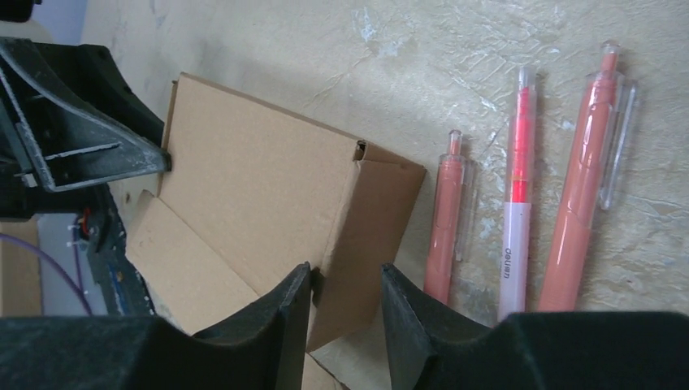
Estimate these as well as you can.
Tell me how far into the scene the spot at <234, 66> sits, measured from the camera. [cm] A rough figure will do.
29 centimetres

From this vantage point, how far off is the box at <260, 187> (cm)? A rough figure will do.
18 centimetres

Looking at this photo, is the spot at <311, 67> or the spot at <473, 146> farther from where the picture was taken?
the spot at <311, 67>

